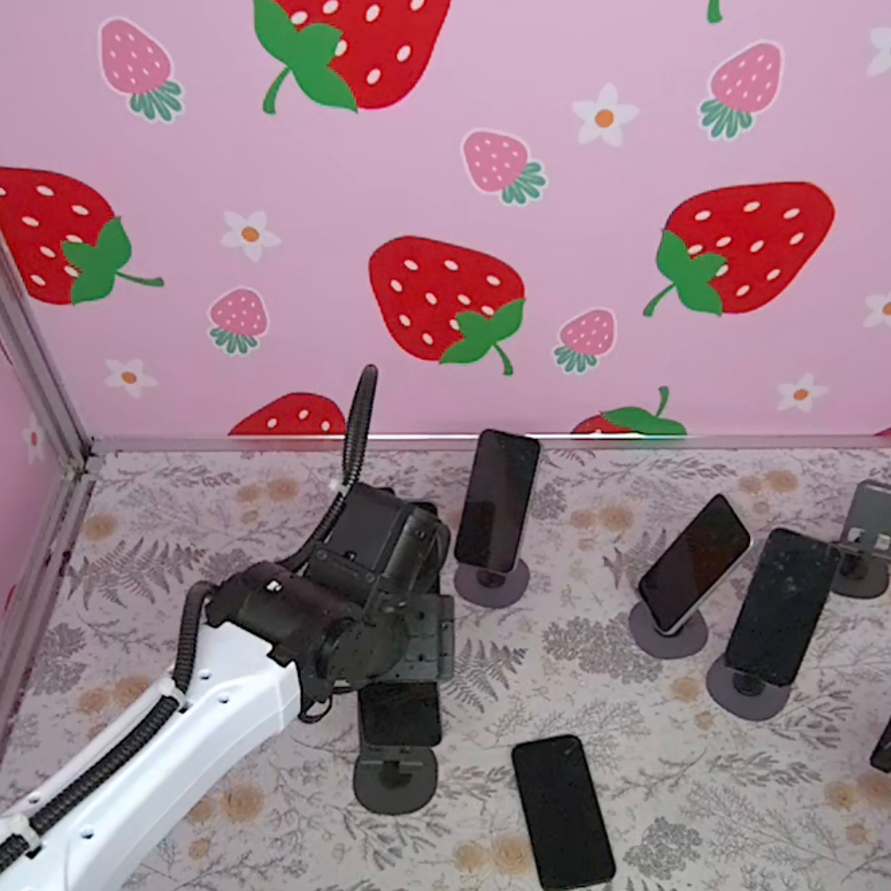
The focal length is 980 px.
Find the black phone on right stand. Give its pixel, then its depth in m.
(784, 600), 0.938 m
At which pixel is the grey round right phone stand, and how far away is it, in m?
(757, 699), 1.003 m
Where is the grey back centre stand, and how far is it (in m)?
(487, 587), 1.101 m
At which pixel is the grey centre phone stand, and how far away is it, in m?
(663, 647), 1.039 m
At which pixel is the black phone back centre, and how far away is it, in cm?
(494, 513), 113.3 cm
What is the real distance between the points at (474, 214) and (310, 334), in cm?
25.3
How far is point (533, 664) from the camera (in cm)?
103.8
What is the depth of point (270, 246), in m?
1.062
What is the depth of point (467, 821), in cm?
92.2
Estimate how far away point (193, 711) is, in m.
0.506
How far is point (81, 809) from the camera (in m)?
0.457
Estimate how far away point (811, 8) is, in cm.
88.0
